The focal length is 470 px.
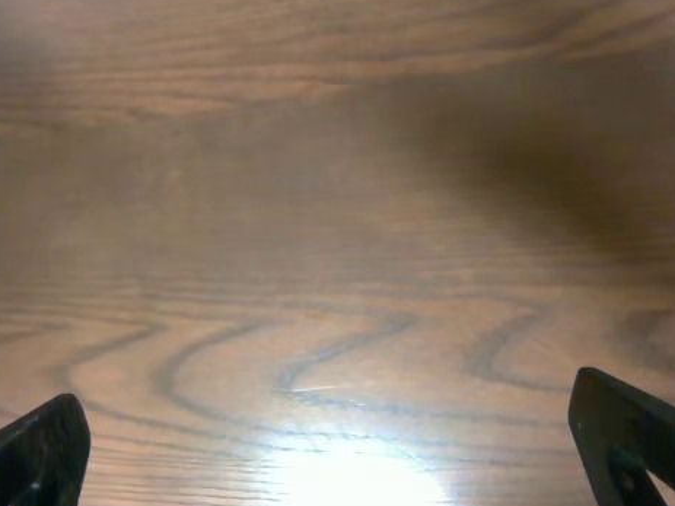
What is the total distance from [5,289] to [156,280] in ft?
0.492

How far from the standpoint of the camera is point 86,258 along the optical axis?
0.390 meters

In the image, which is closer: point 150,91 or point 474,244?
point 474,244

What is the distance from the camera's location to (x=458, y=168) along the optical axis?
1.127ft

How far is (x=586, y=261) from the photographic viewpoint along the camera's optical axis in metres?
0.318

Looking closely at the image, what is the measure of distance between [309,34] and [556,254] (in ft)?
0.834

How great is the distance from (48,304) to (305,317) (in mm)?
226

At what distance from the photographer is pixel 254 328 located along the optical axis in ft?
1.156

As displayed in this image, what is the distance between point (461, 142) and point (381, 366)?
6.71 inches

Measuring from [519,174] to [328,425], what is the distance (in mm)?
220

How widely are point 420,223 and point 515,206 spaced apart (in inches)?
2.57

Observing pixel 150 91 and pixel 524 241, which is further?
pixel 150 91

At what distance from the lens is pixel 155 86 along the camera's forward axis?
40.4cm

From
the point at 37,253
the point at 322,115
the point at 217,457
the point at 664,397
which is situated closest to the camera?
the point at 664,397

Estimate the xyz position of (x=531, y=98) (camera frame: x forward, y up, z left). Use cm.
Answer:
(34.2, 11.0, -13.8)

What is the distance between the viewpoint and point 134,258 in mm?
381

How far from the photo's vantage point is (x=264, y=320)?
1.155 feet

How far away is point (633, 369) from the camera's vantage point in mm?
303

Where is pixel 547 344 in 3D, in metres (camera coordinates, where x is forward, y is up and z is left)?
(0.314, -0.060, -0.137)

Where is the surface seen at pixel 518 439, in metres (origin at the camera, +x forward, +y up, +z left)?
(0.309, -0.120, -0.116)

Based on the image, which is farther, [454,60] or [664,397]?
[454,60]

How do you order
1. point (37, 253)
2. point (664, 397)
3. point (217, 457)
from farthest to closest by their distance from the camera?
1. point (37, 253)
2. point (217, 457)
3. point (664, 397)

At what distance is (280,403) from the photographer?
0.340m
